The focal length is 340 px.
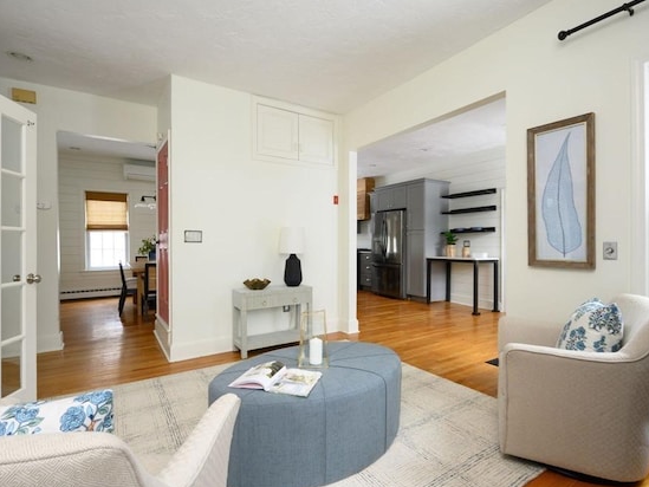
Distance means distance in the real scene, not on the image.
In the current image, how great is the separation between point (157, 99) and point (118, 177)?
3.85 m

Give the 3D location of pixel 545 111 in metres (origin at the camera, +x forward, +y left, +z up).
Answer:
(2.32, -1.50, 0.89)

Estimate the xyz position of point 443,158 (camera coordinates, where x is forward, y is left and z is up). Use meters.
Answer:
(6.42, -2.25, 1.60)

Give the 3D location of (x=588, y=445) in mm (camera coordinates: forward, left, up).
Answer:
(1577, -1209, -926)

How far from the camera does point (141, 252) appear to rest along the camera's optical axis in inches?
267

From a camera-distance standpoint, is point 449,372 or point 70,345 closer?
point 449,372

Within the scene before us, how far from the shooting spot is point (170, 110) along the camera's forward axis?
130 inches

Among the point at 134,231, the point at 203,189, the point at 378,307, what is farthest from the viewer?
the point at 134,231

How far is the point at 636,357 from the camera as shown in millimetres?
1467

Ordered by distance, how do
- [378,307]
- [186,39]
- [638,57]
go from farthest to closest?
[378,307]
[186,39]
[638,57]

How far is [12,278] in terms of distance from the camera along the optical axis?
221cm

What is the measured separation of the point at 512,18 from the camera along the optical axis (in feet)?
8.09

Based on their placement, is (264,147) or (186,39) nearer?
(186,39)

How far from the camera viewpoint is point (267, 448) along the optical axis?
1479 millimetres

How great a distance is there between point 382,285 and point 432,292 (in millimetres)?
1152

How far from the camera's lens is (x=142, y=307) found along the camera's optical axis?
5405 mm

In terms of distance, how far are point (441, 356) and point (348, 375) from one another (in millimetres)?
1932

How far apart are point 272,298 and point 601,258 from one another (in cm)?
267

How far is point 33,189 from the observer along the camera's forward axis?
2296mm

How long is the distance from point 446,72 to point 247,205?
233 cm

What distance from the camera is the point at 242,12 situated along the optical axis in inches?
93.8

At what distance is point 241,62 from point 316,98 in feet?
3.38

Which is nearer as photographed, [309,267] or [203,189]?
[203,189]
